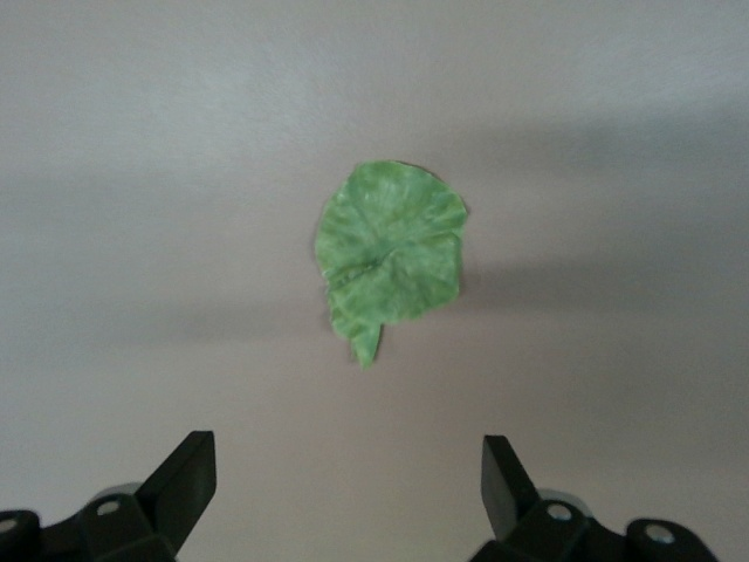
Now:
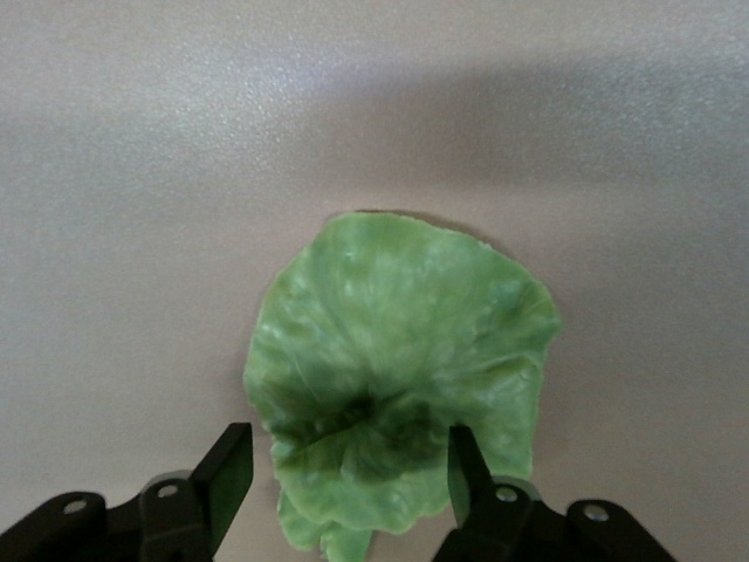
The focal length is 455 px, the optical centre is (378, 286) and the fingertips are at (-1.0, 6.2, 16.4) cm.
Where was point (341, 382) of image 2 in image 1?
[362, 244]
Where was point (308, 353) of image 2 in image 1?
[346, 231]
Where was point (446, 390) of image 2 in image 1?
[414, 246]
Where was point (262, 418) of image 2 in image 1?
[323, 268]
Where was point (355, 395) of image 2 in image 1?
[370, 251]
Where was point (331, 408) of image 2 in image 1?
[358, 258]
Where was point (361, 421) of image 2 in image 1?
[373, 264]
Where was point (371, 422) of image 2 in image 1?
[378, 264]
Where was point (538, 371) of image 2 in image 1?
[459, 239]
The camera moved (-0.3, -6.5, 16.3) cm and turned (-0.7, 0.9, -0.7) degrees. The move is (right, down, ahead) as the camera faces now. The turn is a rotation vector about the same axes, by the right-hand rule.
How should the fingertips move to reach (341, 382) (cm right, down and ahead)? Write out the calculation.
In image 1: (362, 244)
Lens distortion: small
Without the rotation = (362, 244) rotated by (0.7, -0.9, 0.7) degrees = (355, 238)
Shift in y = 238 − 382 = -144 px
Pixels from centre = 238 − 286 = -48 px
Depth = (focal length × move down − pixels from centre × move ahead) ÷ shift = (455 × (-6.5) − (-48) × 16.3) ÷ (-144) = (-2957.5 − (-782.4)) ÷ (-144) = -2175.1 ÷ (-144) = 15.1 cm
Right of the camera = (x − centre x) × depth ÷ focal length = (341 − 378) × 15.1 ÷ 455 = -1.2 cm
Down from the camera = (y − centre y) × depth ÷ focal length = (382 − 286) × 15.1 ÷ 455 = 3.2 cm
From the fingertips = (right, down, depth) − fingertips = (-1.2, 3.2, 15.1) − (-1.0, 6.2, 16.4) = (-0.2, -3.0, -1.3) cm
Would closing now pinch that exact spot? no
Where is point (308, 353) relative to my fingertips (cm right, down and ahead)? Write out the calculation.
In image 1: (346, 231)
Lens distortion: small
Without the rotation = (346, 231) rotated by (0.7, -0.9, 0.7) degrees = (339, 225)
Shift in y = 225 − 353 = -128 px
Pixels from centre = 225 − 286 = -61 px
Depth = (focal length × move down − pixels from centre × move ahead) ÷ shift = (455 × (-6.5) − (-61) × 16.3) ÷ (-128) = (-2957.5 − (-994.3)) ÷ (-128) = -1963.2 ÷ (-128) = 15.3 cm
Right of the camera = (x − centre x) × depth ÷ focal length = (308 − 378) × 15.3 ÷ 455 = -2.4 cm
Down from the camera = (y − centre y) × depth ÷ focal length = (353 − 286) × 15.3 ÷ 455 = 2.3 cm
From the fingertips = (right, down, depth) − fingertips = (-2.4, 2.3, 15.3) − (-1.0, 6.2, 16.4) = (-1.4, -3.9, -1.1) cm
Would closing now pinch that exact spot? no
